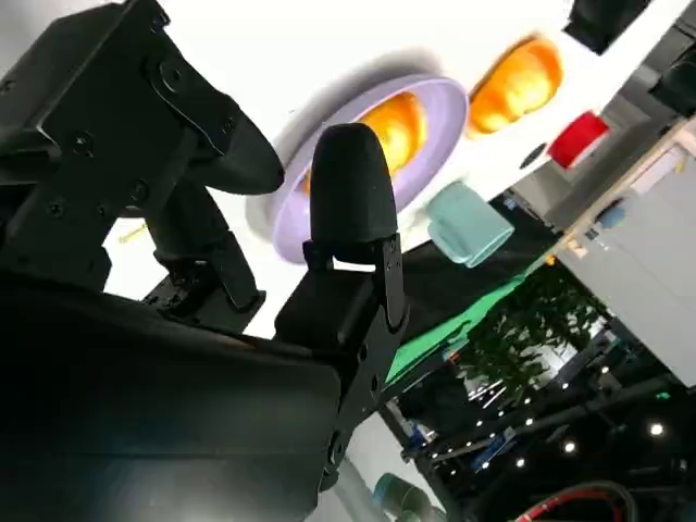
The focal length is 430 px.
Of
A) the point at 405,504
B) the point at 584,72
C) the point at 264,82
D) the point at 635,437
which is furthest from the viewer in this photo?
the point at 635,437

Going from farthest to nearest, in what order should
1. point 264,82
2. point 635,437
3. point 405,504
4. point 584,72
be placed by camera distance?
point 635,437 → point 405,504 → point 584,72 → point 264,82

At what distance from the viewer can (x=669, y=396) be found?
3.888 m

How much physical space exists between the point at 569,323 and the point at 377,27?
4.398 meters

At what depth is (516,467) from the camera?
454.7 centimetres

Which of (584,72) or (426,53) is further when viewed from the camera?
(584,72)

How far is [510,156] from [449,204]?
0.157 metres

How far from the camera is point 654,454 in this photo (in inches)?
153.18

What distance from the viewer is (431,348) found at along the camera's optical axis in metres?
1.175

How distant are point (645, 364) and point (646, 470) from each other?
962 millimetres

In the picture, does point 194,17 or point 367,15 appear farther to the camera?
point 367,15

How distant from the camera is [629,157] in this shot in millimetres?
1822

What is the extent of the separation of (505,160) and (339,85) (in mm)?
433

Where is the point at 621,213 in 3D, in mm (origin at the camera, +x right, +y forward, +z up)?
(1351, 2091, 256)

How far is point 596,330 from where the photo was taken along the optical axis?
4.084m

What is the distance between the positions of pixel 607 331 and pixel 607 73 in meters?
4.173

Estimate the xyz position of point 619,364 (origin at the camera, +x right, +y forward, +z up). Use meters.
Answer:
(2.679, 4.177, -0.989)

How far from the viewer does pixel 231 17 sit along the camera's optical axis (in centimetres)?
18.3

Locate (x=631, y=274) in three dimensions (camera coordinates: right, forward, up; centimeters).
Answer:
(152.7, 228.2, -5.1)

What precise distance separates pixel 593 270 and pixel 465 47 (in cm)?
251.0

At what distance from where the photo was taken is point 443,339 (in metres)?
1.173

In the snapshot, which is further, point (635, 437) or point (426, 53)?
point (635, 437)

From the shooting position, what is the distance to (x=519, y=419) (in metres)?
4.271
